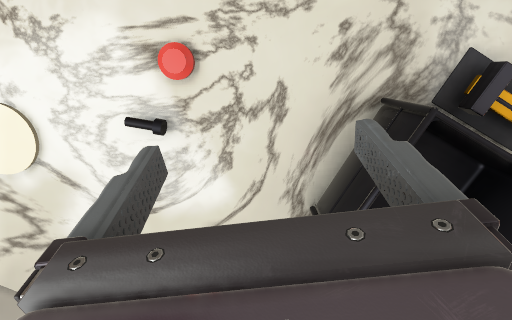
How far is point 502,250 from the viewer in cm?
6.0

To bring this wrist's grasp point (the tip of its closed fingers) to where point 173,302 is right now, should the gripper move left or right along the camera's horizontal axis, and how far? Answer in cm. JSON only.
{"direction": "left", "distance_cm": 1.8}

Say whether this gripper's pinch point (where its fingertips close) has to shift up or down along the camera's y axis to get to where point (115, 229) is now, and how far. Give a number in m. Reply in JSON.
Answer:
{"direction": "down", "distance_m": 0.033}

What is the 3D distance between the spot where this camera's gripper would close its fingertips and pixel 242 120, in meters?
0.185

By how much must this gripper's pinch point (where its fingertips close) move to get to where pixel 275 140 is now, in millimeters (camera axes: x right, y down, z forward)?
(23, -17, 187)

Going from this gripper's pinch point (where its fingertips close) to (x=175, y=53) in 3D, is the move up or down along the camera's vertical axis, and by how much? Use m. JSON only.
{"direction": "up", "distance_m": 0.109}

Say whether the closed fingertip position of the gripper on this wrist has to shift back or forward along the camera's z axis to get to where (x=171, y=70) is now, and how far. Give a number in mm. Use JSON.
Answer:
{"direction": "forward", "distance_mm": 149}

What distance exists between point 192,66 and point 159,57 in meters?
0.037

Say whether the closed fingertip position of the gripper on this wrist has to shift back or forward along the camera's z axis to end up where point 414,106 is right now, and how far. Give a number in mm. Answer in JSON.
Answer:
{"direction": "forward", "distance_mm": 99}

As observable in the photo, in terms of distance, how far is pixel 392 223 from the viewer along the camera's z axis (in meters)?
0.071

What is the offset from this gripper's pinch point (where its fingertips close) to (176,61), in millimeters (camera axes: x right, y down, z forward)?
(-88, -101, 146)

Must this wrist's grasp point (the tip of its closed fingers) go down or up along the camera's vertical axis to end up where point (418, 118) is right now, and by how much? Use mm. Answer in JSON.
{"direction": "up", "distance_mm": 31}

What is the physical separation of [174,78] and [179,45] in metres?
0.036

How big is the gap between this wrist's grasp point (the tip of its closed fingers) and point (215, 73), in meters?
0.194

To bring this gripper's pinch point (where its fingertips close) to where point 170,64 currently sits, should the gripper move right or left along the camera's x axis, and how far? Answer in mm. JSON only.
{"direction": "left", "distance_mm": 95}

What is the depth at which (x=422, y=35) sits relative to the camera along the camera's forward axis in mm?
315

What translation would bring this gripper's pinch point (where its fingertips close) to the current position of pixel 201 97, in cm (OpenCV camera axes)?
(-6.6, -6.7, 17.1)

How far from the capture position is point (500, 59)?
0.322 metres

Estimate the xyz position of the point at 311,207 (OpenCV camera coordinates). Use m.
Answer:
(0.073, 0.063, 0.372)

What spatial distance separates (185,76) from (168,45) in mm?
36
